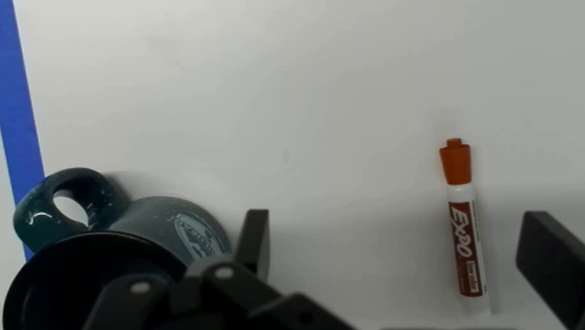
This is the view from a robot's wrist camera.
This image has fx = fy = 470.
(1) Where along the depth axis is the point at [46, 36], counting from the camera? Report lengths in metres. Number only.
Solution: 0.303
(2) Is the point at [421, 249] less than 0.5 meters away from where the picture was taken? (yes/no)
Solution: Yes
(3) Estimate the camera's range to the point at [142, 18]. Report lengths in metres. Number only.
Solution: 0.298
